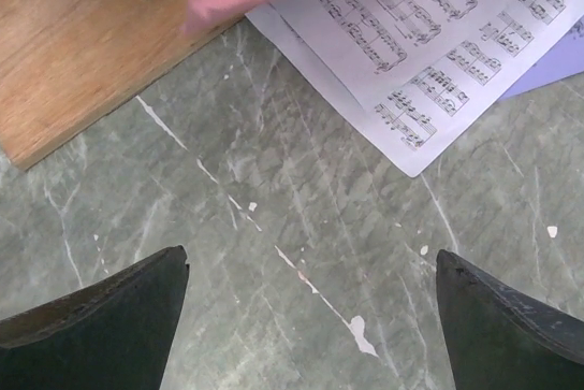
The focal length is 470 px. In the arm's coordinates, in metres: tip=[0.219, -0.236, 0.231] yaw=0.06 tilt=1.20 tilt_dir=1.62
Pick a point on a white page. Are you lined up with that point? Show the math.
White page: at (413, 124)
Where the gripper would land if it went straight down: (315, 315)
Error right in the picture ≈ 0.082 m
Error up in the picture ≈ 0.159 m
Picture right, in the arm's axes = (cos(yaw), sin(yaw)) = (cos(0.06), sin(0.06)) = (0.998, 0.060)
Picture up, in the arm's axes = (-sin(yaw), cos(yaw)) = (-0.060, 0.998)
Move = error right · picture right + error up · picture up = 0.082 · (0.998, 0.060) + 0.159 · (-0.060, 0.998) = (0.072, 0.164) m
New position = tip + move = (0.219, -0.236) + (0.072, 0.164) = (0.291, -0.072) m
Distance to move = √(0.072² + 0.164²) = 0.179 m
Lined up (within 0.02 m)? 0.179 ≥ 0.02, so no
